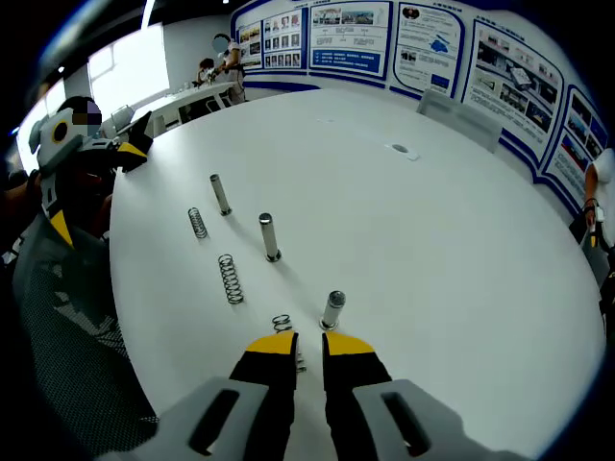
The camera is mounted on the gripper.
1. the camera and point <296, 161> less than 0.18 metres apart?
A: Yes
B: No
B: No
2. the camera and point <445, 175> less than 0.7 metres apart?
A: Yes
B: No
A: Yes
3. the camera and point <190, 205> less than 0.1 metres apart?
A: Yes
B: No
B: No
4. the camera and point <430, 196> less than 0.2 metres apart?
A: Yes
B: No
B: No
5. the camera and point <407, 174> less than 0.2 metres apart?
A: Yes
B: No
B: No
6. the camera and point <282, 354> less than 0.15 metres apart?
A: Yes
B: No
A: Yes
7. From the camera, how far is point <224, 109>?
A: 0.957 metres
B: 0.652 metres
B: 0.652 metres
